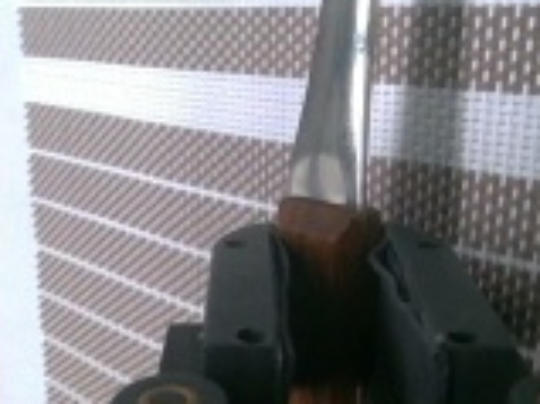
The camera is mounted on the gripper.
How much distance separates the camera from the striped placemat @ 178,45 (metres)? A rough figure will do.
0.14 meters
how far away is the surface at 405,181 from the camera in this shot
Measure in metres. A rough figure will do.
0.10 meters
What's the as-the-crow-flies distance from the striped placemat @ 178,45 to the surface at 405,181 (metres)? A rough figure will do.
0.06 meters
I'm wondering how far the fork @ 344,45 is from the surface at 144,69. Measure in metres. A rough figure will do.
0.07 meters
At what distance from the camera does the fork @ 344,45 appear (metres)? A rough figure will do.
0.10 meters
